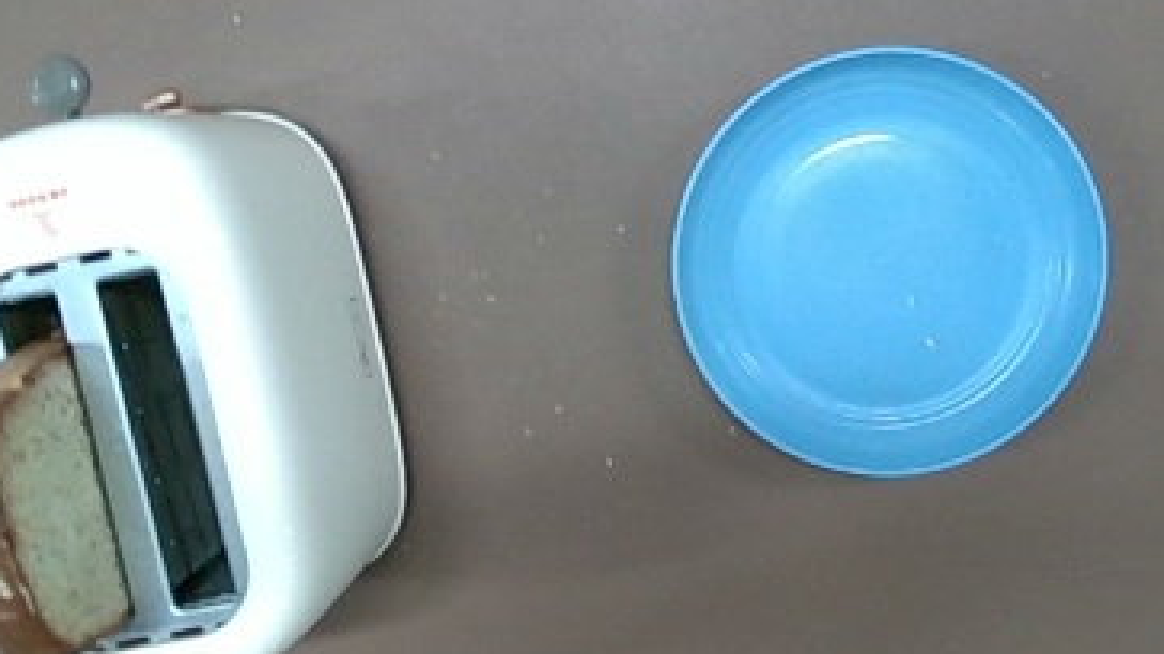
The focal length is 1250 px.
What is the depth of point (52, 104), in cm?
48.1
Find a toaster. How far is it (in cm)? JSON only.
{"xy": [184, 242], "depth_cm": 45.9}
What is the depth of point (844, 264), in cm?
59.2
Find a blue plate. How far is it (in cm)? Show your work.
Pixel: (889, 235)
Opposite edges: (674, 262), (1107, 262)
Size in pixels = 1107 − 674 = 433 px
True size ≈ 19.9 cm
Depth = focal length × true size ÷ size in pixels = 1250 × 19.9 ÷ 433 = 57.4 cm
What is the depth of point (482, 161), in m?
0.609
